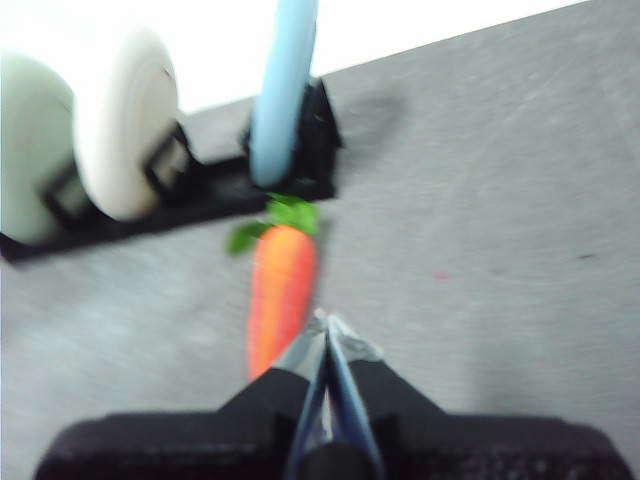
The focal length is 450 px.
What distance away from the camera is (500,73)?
52.9cm

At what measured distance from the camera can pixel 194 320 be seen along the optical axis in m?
0.352

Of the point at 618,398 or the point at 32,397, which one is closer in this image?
the point at 618,398

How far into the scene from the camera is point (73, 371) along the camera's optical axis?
0.348 meters

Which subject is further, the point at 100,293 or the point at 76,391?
the point at 100,293

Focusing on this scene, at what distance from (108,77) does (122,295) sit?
0.614 feet

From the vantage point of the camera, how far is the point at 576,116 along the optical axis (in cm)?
40.5

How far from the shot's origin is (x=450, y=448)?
0.053 m

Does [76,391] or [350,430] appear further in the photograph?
[76,391]

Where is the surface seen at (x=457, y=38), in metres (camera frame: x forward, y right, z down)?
(0.669, 0.191, -0.296)

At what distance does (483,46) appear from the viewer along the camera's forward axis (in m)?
0.614

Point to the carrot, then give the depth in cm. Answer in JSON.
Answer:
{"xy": [281, 290], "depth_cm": 30.4}

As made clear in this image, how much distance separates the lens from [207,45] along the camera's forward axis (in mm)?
731

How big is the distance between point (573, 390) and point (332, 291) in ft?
0.535

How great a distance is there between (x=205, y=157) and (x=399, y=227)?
35.6 centimetres

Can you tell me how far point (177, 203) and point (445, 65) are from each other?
1.284 ft

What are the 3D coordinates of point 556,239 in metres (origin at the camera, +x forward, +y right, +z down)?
(0.297, 0.150, 0.001)

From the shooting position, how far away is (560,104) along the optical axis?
429mm
